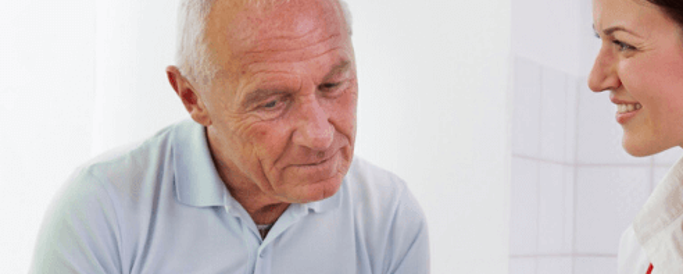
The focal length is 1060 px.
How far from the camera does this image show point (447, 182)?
2.61 m

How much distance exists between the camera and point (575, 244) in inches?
118

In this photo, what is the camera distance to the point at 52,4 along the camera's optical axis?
2.52m

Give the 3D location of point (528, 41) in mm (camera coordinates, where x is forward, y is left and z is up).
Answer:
(2750, -485, 250)

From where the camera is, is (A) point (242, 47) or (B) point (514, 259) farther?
(B) point (514, 259)

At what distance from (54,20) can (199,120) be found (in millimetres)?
1138

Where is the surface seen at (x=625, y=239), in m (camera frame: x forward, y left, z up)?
(1.68, -0.46, -0.16)

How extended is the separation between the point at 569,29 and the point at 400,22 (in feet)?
2.09

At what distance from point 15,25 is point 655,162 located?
5.53ft

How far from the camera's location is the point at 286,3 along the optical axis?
55.0 inches

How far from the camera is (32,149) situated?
96.2 inches

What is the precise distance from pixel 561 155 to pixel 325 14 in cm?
166

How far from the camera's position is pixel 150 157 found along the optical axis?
1573 mm

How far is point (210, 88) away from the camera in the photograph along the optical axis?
4.80 ft

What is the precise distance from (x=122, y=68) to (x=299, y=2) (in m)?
1.52

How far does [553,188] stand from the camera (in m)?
2.88

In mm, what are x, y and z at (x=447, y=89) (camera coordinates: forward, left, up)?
(2620, -262, 116)

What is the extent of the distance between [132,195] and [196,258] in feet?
0.41

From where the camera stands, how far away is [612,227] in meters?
2.96

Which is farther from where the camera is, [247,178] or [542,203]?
[542,203]
